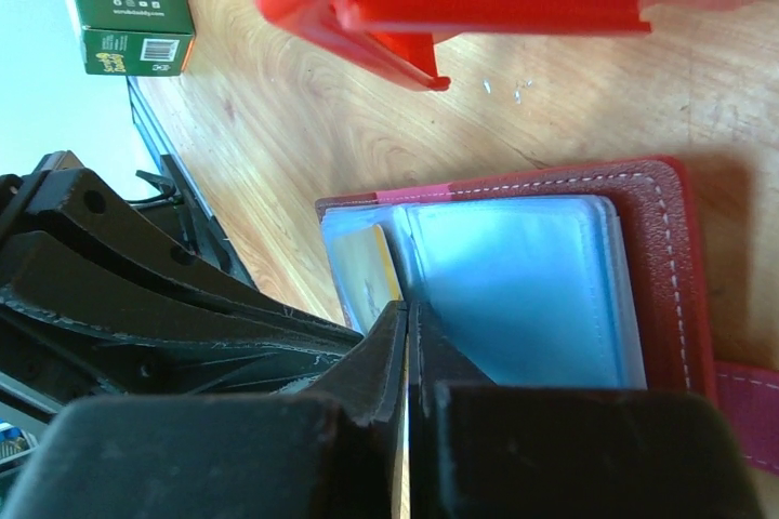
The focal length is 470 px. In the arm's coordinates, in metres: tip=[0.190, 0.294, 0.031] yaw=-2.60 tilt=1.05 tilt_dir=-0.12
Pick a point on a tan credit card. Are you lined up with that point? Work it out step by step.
Tan credit card: at (361, 258)
Going straight down, the gripper lands at: (439, 297)
Gap right in the image ≈ -0.025 m
Gap up in the image ≈ 0.011 m
Image right, in the arm's axes = (cos(yaw), sin(yaw)) = (cos(-2.60), sin(-2.60)) = (-0.857, -0.516)
Image up, in the arm's axes = (-sin(yaw), cos(yaw)) = (0.516, -0.857)
Move = gap right · image right + gap up · image up = -0.025 · (-0.857, -0.516) + 0.011 · (0.516, -0.857) = (0.027, 0.003) m
Target = tip + move = (0.190, 0.294) + (0.027, 0.003) = (0.217, 0.297) m
Length of the move = √(0.027² + 0.003²) = 0.027 m
Lined up (within 0.02 m)? 0.027 ≥ 0.02, so no
